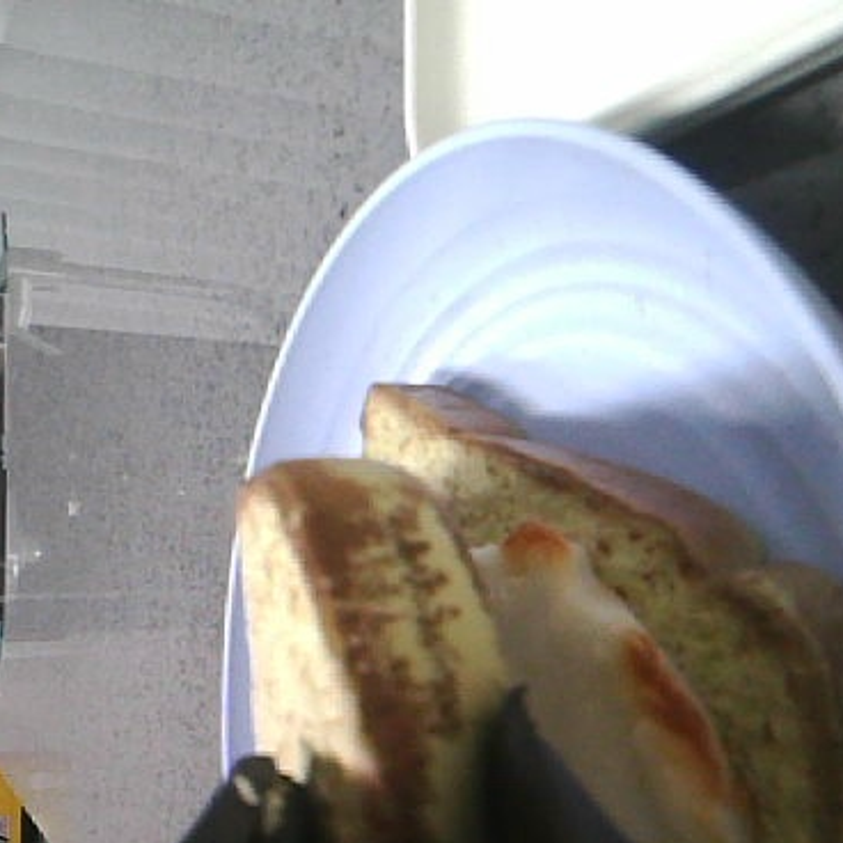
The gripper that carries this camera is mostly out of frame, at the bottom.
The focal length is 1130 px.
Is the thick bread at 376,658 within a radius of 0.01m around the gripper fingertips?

No

